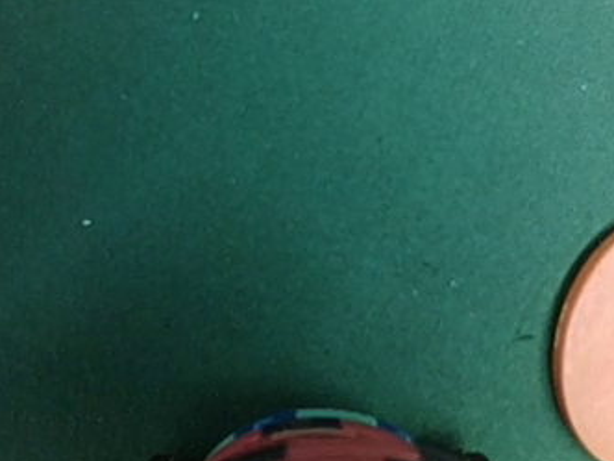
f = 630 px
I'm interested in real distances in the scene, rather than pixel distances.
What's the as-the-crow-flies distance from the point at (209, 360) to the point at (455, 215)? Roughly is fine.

Around 5 centimeters.

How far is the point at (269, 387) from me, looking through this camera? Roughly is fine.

Around 10 centimeters.

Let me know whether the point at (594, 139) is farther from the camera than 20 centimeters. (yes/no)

No.

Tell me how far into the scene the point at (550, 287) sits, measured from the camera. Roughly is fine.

Around 10 centimeters.

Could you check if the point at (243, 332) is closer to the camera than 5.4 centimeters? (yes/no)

No.

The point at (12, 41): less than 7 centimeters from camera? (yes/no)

No.

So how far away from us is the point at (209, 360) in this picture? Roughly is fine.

Around 10 centimeters.

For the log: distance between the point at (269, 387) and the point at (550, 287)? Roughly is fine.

Around 5 centimeters.

